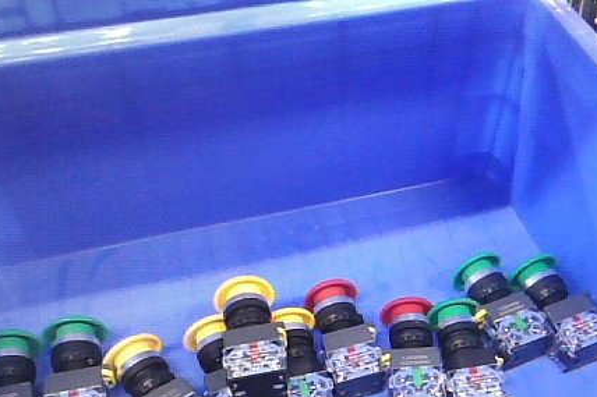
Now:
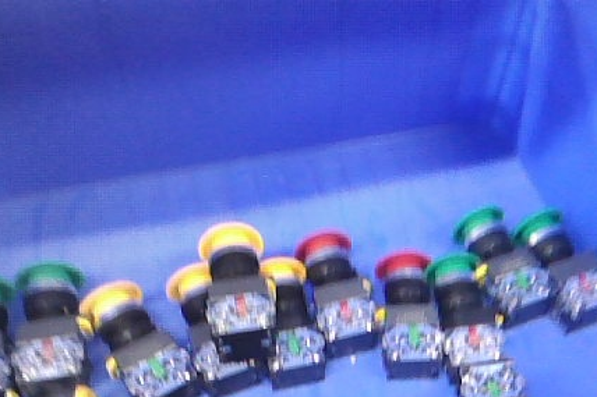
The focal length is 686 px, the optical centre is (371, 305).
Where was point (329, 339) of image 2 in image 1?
[338, 382]
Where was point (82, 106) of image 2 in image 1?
[105, 173]
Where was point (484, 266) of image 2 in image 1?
[483, 310]
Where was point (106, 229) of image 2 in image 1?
[127, 285]
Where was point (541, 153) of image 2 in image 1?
[535, 202]
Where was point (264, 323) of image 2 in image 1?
[276, 369]
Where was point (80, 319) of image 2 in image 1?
[103, 370]
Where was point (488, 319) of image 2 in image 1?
[489, 360]
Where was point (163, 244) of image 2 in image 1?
[180, 297]
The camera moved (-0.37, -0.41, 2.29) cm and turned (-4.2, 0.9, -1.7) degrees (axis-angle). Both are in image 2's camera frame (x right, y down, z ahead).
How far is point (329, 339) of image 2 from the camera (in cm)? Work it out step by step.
Match in image 1: (338, 382)
Lens distortion: small
Corrected for the turn = (338, 382) rotated by (4.2, -0.9, 1.7) degrees = (326, 330)
Parallax in y = 330 − 339 = -9 px, too small to triangulate
Depth by eye ≈ 40.4 cm
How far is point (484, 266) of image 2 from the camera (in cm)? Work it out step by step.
Match in image 1: (483, 310)
Lens distortion: small
Corrected for the turn = (483, 310) rotated by (4.2, -0.9, 1.7) degrees = (473, 263)
Parallax in x = 473 − 484 = -11 px
Pixels from centre = 473 − 371 = 102 px
Depth = (focal length × move right − pixels from centre × move ahead) / parallax = (686 × (-0.37) − 102 × 2.29) / (-11) = (-253.82 − 233.58) / (-11) = -487.4 / (-11) = 44.3 cm
